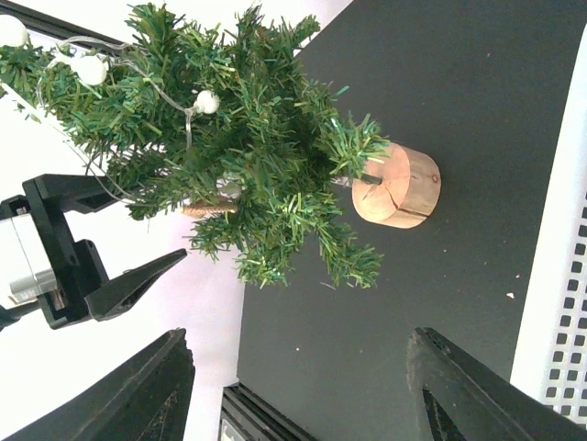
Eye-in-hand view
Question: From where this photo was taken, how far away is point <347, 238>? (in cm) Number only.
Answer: 30.7

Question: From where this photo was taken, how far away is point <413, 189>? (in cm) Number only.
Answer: 37.4

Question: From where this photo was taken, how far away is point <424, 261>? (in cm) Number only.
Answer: 40.3

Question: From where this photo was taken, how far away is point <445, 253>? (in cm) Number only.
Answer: 38.1

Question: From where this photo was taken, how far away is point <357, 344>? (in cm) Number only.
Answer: 47.8

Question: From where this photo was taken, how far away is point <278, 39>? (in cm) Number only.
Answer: 23.5

